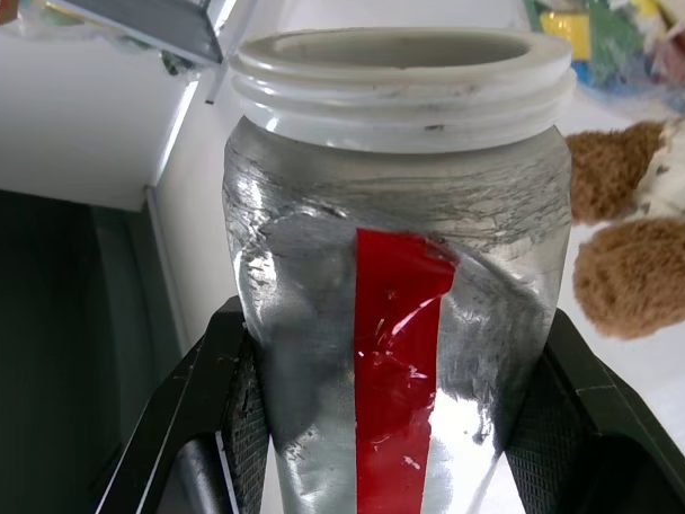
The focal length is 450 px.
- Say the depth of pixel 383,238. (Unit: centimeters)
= 5.7
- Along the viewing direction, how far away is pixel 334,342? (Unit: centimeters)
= 6.3
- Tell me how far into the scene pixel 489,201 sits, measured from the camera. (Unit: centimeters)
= 5.6
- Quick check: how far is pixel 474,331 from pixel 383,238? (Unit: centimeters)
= 1.9
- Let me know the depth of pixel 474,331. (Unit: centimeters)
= 6.1
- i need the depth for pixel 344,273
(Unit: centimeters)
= 5.9
